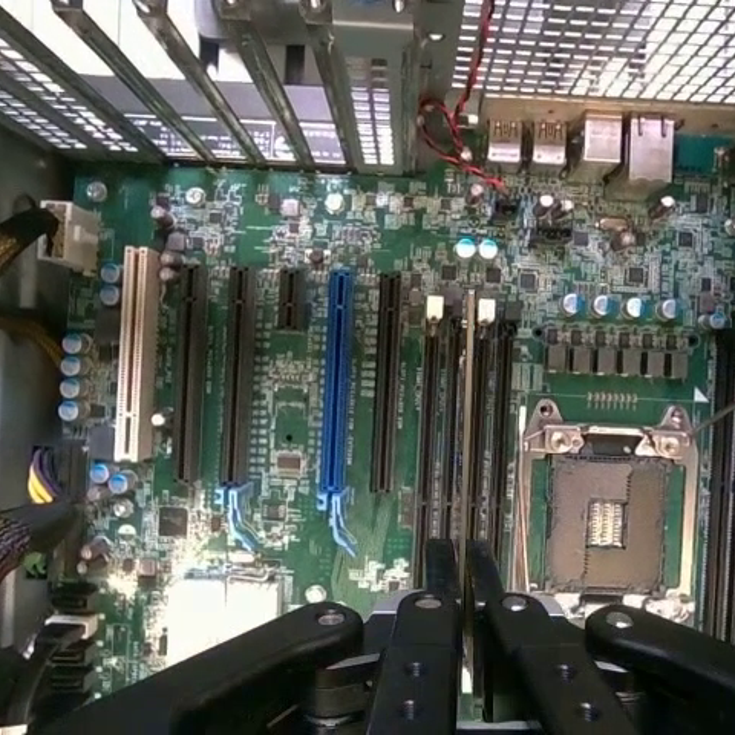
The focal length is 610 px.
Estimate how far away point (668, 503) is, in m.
0.255
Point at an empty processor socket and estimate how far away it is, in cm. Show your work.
Position in the image: (605, 513)
Endpoints: (605, 593), (610, 460)
Size in the image = sqrt((610 - 605)**2 + (593 - 460)**2) = 133 px
True size ~ 5.6 cm
Distance = focal length * true size / size in the image = 610 * 5.6 / 133 = 25.7 cm
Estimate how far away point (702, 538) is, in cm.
25.6
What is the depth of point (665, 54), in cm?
18.5
